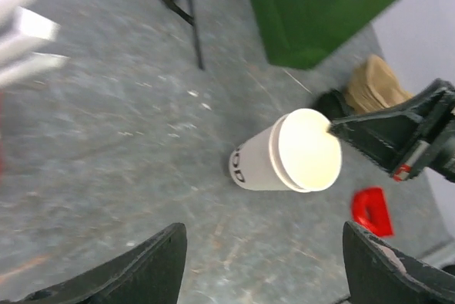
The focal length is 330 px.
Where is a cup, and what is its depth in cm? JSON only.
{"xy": [296, 150], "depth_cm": 35.0}
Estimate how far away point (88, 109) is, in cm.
37.9
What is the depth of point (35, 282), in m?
0.307
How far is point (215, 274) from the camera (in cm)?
41.8
